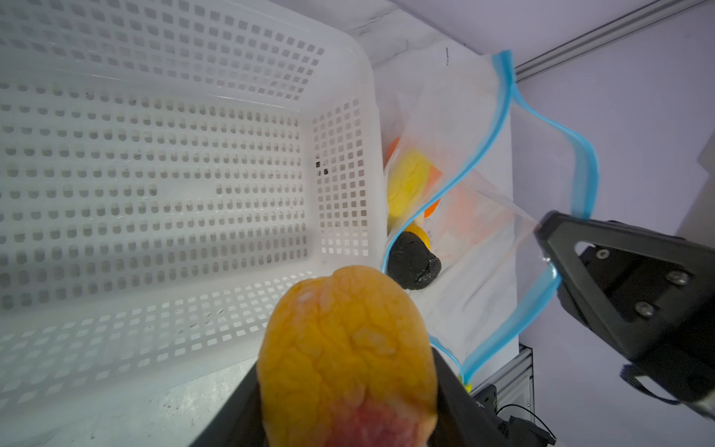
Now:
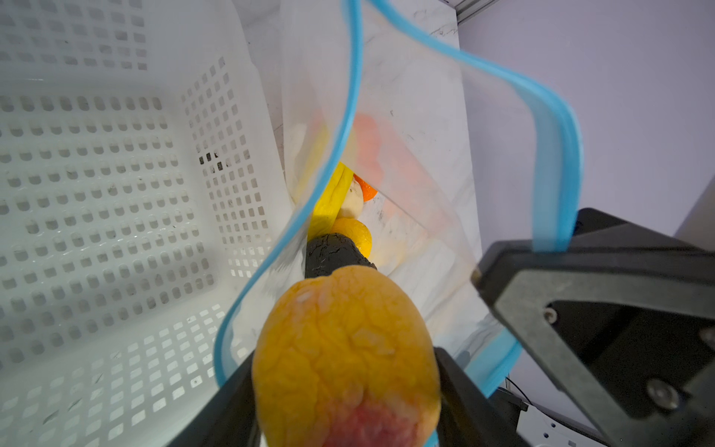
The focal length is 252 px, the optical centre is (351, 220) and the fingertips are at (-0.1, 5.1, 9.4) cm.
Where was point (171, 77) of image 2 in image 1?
[309, 106]
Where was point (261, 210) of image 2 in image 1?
[363, 203]
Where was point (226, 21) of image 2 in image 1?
[365, 77]
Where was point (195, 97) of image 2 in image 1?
[325, 121]
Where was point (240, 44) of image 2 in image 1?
[370, 91]
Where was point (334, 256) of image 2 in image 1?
[410, 245]
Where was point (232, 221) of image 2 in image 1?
[334, 210]
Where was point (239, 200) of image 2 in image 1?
[345, 194]
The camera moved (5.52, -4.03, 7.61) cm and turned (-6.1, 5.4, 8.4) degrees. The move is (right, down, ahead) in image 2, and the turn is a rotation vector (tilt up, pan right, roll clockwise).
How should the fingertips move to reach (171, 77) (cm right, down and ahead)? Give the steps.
In image 1: (309, 106)
Lens distortion: small
With the camera's turn undone = (309, 106) rotated by (6.1, -5.4, -8.4) degrees = (261, 79)
Shift in x = 261 - 171 = 90 px
Pixels from centre = 261 - 351 = -90 px
Depth = (focal length × move right - pixels from centre × move ahead) / shift = (252 × 5.52 - (-90) × 7.61) / 90 = (1391.04 - (-684.9)) / 90 = 2075.94 / 90 = 23.1 cm
Right of the camera ≈ -16.5 cm
Down from the camera ≈ -12.3 cm
From the fingertips = (right, down, depth) - fingertips = (-16.5, -12.3, 23.1) - (-0.1, 5.1, 9.4) = (-16.4, -17.4, 13.7) cm
Between the fingers? no
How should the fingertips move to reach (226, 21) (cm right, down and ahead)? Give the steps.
In image 1: (365, 77)
Lens distortion: small
With the camera's turn undone = (365, 77) rotated by (6.1, -5.4, -8.4) degrees = (317, 40)
Shift in x = 317 - 226 = 91 px
Pixels from centre = 317 - 351 = -34 px
Depth = (focal length × move right - pixels from centre × move ahead) / shift = (252 × 5.52 - (-34) × 7.61) / 91 = (1391.04 - (-258.74)) / 91 = 1649.78 / 91 = 18.1 cm
Right of the camera ≈ -9.0 cm
Down from the camera ≈ -13.4 cm
From the fingertips = (right, down, depth) - fingertips = (-9.0, -13.4, 18.1) - (-0.1, 5.1, 9.4) = (-8.9, -18.5, 8.7) cm
Between the fingers? no
